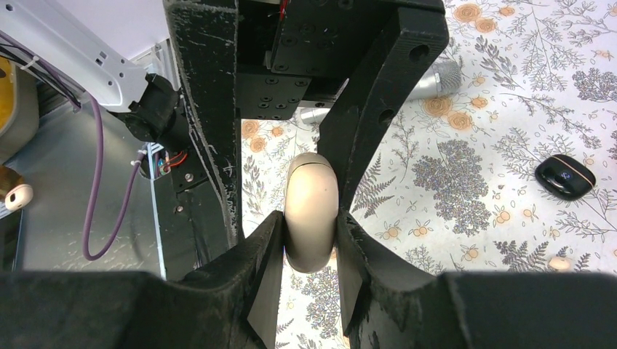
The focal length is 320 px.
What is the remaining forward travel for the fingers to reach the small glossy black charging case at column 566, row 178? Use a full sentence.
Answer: The fingertips would draw level with the small glossy black charging case at column 566, row 178 after a forward move of 0.143m.
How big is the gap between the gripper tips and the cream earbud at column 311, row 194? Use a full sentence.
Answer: The separation between the fingertips and the cream earbud at column 311, row 194 measures 0.024m.
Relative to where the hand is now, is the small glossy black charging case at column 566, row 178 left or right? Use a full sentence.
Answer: The side of the gripper that the small glossy black charging case at column 566, row 178 is on is the right.
